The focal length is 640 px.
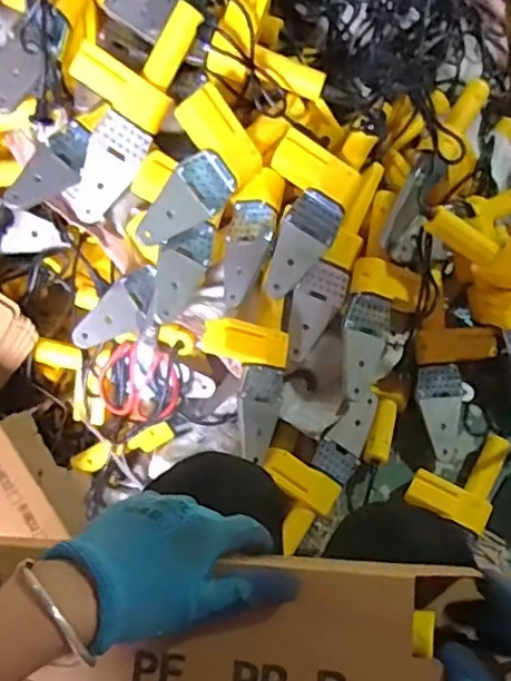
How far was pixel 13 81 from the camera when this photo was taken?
87.5cm

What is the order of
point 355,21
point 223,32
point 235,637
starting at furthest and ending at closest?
point 355,21
point 223,32
point 235,637

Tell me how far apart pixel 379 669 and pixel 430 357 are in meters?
0.608

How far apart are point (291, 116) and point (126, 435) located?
1.560 ft

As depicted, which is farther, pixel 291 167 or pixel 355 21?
pixel 355 21

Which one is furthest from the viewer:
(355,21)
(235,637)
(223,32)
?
(355,21)

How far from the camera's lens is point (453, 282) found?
97.6 cm

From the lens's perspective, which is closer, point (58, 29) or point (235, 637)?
point (235, 637)

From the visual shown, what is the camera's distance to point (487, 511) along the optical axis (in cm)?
83.9

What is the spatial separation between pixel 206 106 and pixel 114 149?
13.4 cm

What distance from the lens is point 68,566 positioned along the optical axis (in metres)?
0.337

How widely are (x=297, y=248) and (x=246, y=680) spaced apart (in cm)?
59.1

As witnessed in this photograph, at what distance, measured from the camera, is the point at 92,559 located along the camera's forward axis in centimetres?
33.9

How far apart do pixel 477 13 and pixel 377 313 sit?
454 mm

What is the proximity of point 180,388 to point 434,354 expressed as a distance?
0.359m

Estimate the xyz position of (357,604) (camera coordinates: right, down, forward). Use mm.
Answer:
(59, 153, 349)

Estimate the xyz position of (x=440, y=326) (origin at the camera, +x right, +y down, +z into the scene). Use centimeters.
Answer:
(26.2, -1.4, 90.3)

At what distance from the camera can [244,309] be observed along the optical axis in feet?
3.064

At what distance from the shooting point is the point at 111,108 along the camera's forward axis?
86.0cm

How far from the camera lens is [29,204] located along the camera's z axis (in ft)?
2.925

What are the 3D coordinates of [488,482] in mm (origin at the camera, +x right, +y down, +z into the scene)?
(328, 202, 865)

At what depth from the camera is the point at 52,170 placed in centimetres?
88.6
